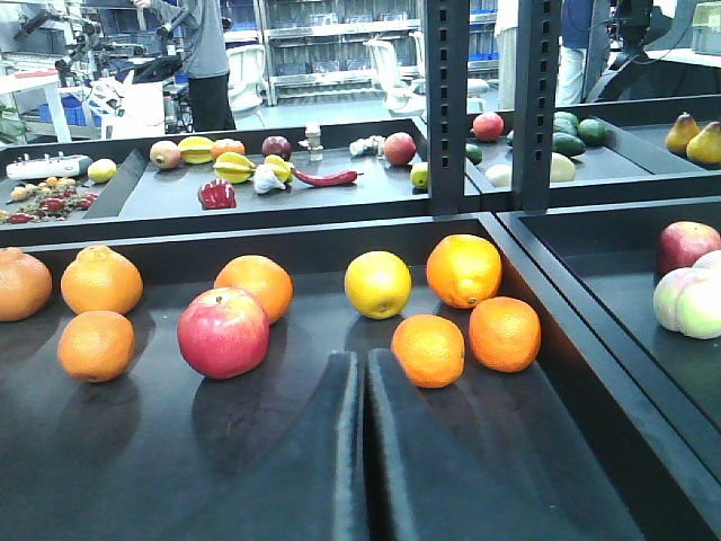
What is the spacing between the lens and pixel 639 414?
41.5 centimetres

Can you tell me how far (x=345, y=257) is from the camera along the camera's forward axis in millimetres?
840

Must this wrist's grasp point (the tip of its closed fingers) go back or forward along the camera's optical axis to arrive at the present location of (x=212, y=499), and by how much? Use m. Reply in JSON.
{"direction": "forward", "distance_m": 0.333}

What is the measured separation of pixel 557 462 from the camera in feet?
1.528

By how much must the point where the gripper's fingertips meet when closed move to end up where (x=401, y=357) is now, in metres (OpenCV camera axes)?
(0.043, 0.072, 0.428)

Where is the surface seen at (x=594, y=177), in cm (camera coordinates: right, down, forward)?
(49.8, -16.1, 118.3)

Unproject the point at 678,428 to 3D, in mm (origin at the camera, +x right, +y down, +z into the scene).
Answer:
(226, 124, 397)

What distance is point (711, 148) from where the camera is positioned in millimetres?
1184

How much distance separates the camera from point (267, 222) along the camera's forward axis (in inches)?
36.30

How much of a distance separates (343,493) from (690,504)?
1.185 feet

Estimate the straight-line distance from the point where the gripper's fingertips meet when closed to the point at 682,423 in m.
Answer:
0.376

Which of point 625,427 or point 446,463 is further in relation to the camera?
point 625,427

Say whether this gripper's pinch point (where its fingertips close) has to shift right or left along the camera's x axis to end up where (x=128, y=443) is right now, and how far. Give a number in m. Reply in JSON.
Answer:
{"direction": "left", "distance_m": 0.212}

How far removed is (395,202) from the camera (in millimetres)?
924

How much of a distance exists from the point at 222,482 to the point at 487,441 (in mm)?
229

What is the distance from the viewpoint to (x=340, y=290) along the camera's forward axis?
2.602 feet

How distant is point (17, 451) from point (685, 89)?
302.6cm

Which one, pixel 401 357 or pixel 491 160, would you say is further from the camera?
pixel 491 160

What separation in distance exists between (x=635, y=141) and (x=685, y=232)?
0.641m

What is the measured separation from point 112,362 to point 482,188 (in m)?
0.621

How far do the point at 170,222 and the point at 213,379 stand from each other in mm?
395

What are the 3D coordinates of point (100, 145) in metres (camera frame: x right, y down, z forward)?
(-0.710, -0.298, 1.552)

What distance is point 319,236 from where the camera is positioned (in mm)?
824

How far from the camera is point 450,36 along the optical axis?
0.750m

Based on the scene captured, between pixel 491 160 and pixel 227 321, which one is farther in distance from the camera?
pixel 491 160

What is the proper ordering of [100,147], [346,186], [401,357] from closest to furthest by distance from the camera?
1. [401,357]
2. [346,186]
3. [100,147]

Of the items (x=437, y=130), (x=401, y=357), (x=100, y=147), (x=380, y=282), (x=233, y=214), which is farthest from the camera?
(x=100, y=147)
